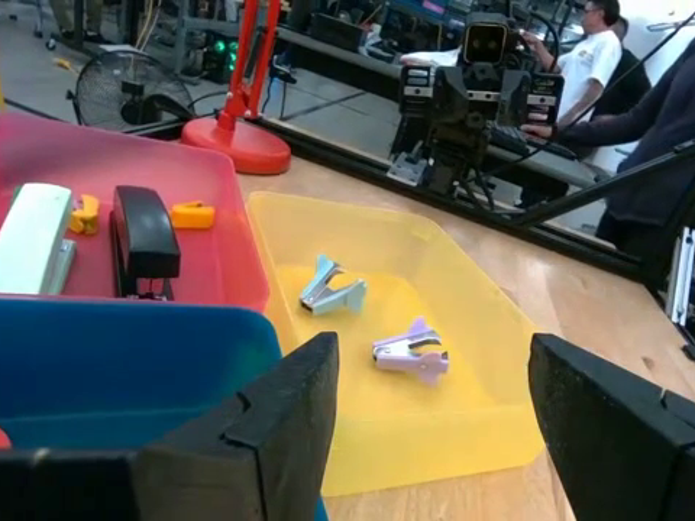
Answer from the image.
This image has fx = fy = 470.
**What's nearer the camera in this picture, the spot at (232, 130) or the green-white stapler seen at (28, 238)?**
The green-white stapler seen at (28, 238).

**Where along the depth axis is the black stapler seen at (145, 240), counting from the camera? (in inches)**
Looks like 12.1 in.

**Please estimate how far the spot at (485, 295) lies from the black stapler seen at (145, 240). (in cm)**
It's about 25.3 cm.

